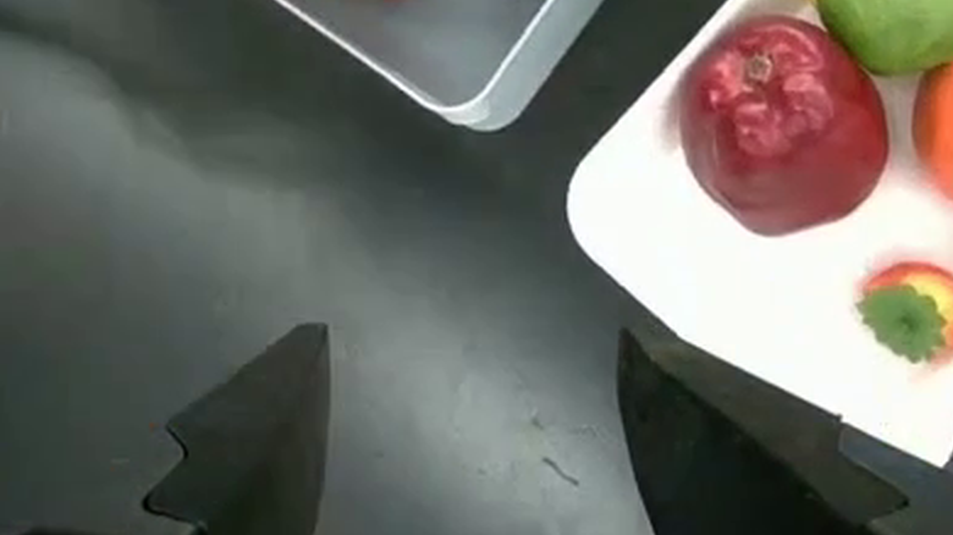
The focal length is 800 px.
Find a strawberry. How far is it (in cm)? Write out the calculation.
Location: (915, 306)
Edge pixels: (895, 265), (938, 352)
Apparent span = √((938 - 895)² + (352 - 265)²) = 97 px
Real span ≈ 3.3 cm
Distance from the camera = focal length × real span / apparent span = 800 × 3.3 / 97 = 27.2 cm
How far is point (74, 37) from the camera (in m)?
0.459
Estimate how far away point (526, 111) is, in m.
0.364
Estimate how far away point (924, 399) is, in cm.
24.6
